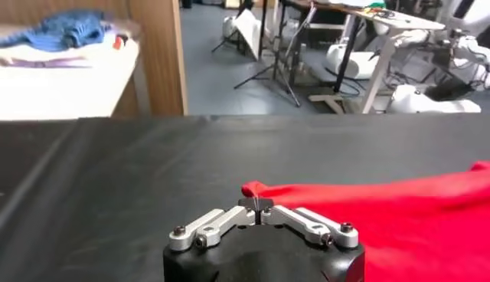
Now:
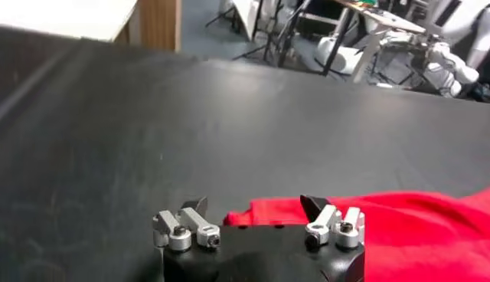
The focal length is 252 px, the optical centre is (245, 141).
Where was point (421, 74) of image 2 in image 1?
[446, 70]
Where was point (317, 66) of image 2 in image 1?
[329, 75]
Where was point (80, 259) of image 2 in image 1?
out of view
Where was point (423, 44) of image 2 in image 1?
[446, 41]
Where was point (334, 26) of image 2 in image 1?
[340, 31]
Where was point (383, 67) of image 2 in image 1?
[400, 66]
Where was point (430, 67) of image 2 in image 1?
[457, 63]
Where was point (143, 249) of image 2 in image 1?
out of view
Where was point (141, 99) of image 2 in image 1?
[145, 194]
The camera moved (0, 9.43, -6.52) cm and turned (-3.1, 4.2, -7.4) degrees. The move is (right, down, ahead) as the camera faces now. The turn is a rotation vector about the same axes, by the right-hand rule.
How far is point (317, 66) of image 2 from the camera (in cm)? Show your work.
In image 1: (329, 75)
Lens distortion: small
Corrected for the turn = (329, 75) rotated by (3.1, -4.2, 7.4) degrees = (319, 72)
Disparity in y = 72 - 66 = 6 px, too small to triangulate
Estimated depth ≈ 290.0 cm
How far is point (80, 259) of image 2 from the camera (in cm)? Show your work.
In image 1: out of view, so can't triangulate
Estimated depth ≈ 19.8 cm
